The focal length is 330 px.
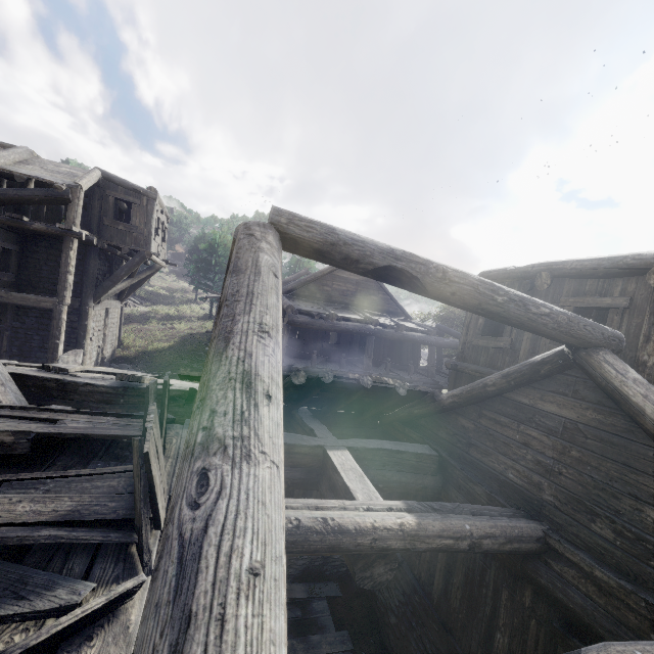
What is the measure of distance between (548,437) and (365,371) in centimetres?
1161

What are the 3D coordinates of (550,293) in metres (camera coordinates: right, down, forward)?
(5.40, -0.80, 7.91)

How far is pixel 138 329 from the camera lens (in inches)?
977

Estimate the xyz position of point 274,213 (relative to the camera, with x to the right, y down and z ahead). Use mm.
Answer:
(-551, -1193, 3424)

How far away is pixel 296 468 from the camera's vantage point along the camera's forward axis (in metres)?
5.47

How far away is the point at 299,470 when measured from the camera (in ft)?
18.0

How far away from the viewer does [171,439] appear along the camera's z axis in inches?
175

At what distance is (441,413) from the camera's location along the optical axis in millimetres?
6914

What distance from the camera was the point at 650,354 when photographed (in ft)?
19.4

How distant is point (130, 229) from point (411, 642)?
1740 cm

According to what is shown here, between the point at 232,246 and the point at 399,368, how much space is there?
1768 cm

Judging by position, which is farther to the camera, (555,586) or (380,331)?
(380,331)

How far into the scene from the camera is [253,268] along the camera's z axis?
251cm

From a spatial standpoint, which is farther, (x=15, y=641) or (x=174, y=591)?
(x=15, y=641)

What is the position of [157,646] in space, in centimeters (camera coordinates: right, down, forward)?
(-45, 84, 86)

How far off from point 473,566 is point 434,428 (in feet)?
7.84

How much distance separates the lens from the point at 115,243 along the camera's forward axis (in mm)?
14836

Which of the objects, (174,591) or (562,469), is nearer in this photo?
(174,591)

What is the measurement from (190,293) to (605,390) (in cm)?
5465

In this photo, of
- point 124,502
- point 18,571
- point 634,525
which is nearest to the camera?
point 18,571

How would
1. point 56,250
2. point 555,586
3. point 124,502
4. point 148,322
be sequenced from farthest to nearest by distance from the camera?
point 148,322, point 56,250, point 555,586, point 124,502

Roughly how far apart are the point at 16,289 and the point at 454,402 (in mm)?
17247

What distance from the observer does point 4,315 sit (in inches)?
531
